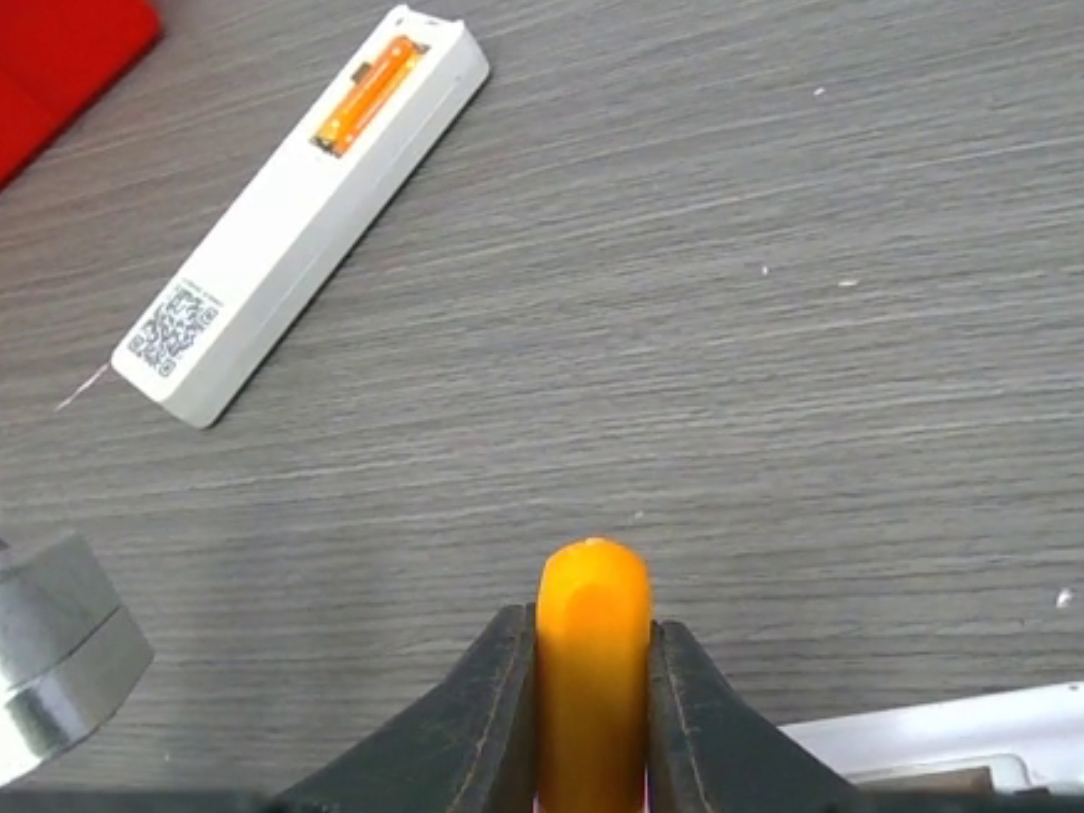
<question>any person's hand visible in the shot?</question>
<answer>No, there's no hand in view.</answer>
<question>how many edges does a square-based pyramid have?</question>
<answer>Eight edges</answer>
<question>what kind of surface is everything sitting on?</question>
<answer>It's a grey surface with a streaky wood-grain pattern.</answer>
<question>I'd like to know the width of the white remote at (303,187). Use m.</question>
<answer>0.037m</answer>
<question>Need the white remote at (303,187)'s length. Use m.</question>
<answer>0.147m</answer>
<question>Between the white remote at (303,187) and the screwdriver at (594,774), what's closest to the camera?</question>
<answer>The screwdriver</answer>
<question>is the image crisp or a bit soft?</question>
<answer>It's a bit soft, with fine details slightly smeared.</answer>
